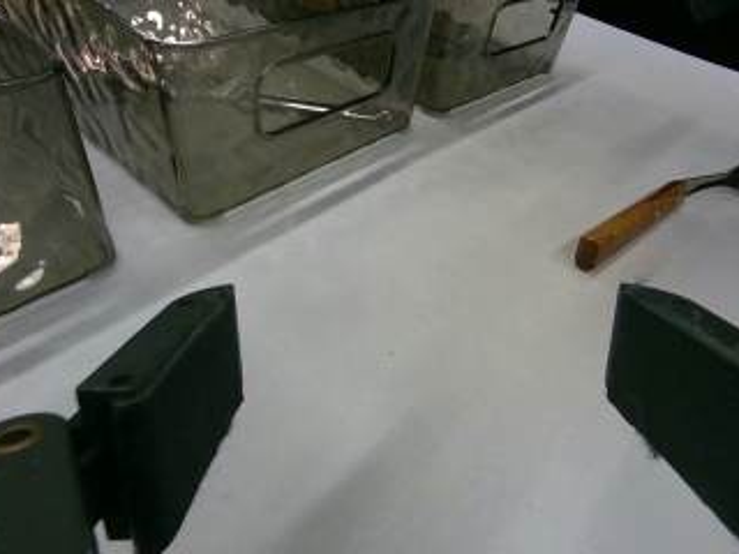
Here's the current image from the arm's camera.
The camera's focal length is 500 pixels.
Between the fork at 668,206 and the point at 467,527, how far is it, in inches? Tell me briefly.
Roughly 7.9 inches in a straight line.

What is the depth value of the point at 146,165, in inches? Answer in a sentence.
It's 8.5 inches away.

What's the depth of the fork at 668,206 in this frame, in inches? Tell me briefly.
Around 10.0 inches.

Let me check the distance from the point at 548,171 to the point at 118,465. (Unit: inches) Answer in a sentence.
It comes to 10.6 inches.

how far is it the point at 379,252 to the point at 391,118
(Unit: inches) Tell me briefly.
approx 3.8 inches

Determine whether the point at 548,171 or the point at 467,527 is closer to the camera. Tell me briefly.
the point at 467,527

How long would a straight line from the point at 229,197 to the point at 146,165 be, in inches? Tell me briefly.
Just about 1.5 inches.

